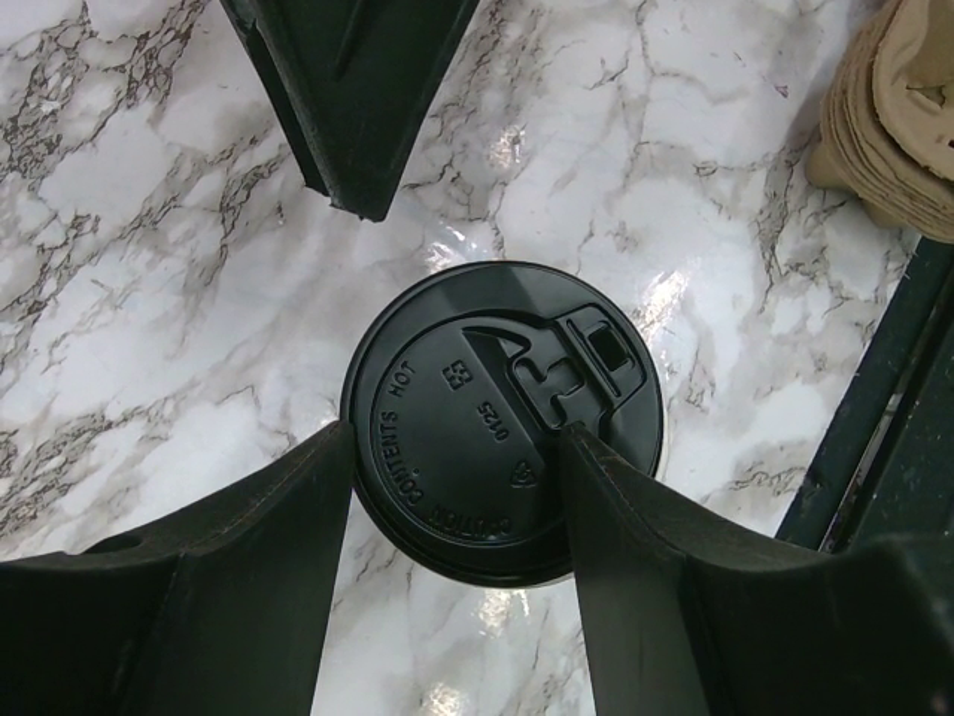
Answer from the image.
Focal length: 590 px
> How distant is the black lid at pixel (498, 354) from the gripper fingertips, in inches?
1.0 in.
